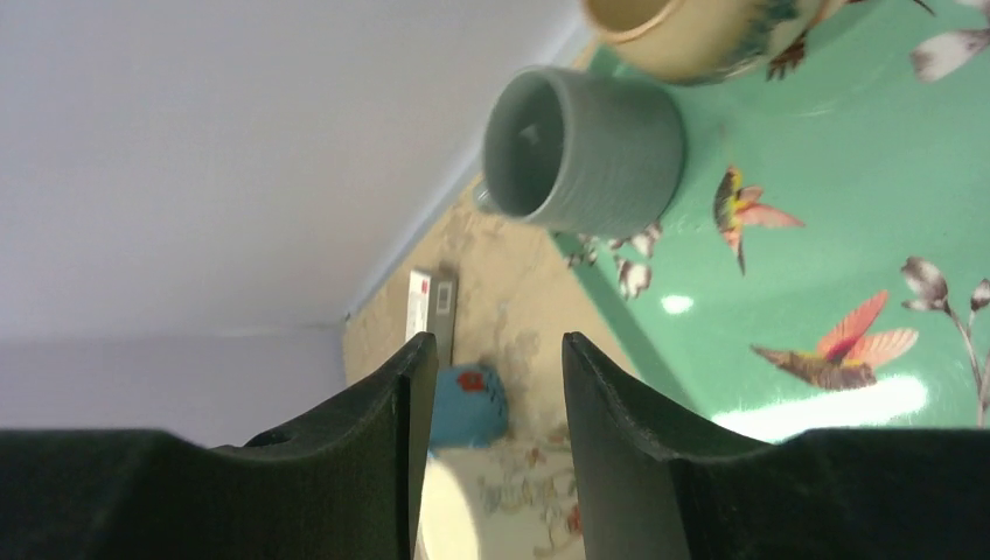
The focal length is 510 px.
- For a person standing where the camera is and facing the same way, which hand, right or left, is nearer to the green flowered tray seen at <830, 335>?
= right
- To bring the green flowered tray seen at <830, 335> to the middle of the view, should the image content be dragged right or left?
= left
